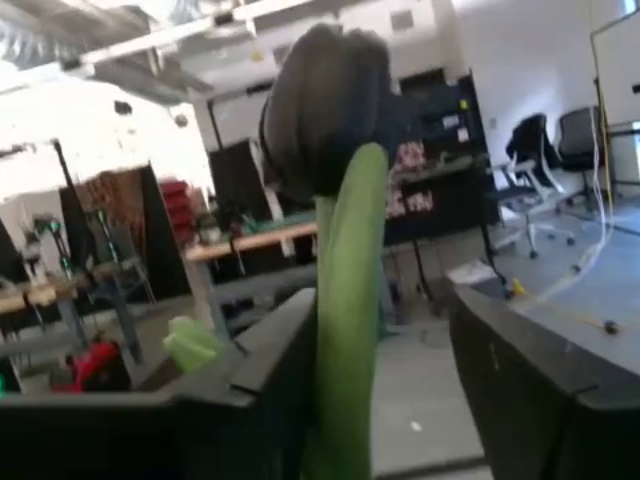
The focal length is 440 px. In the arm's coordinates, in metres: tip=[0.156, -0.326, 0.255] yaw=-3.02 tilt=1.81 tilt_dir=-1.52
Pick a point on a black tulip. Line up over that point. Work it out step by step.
Black tulip: at (322, 114)
Where the gripper would land: (383, 310)
Error right in the image ≈ -0.002 m
Error up in the image ≈ 0.000 m
Image right, in the arm's axes = (cos(yaw), sin(yaw)) = (cos(-3.02), sin(-3.02)) = (-0.993, -0.121)
Image up, in the arm's axes = (-sin(yaw), cos(yaw)) = (0.121, -0.993)
Move = error right × image right + error up × image up = -0.002 × (-0.993, -0.121) + 0.000 × (0.121, -0.993) = (0.002, 0.000) m
Target = tip + move = (0.156, -0.326) + (0.002, 0.000) = (0.158, -0.326) m
Distance to move = √(0.002² + 0.000²) = 0.002 m
Lined up before the move (within 0.02 m)? 0.002 < 0.02, so yes
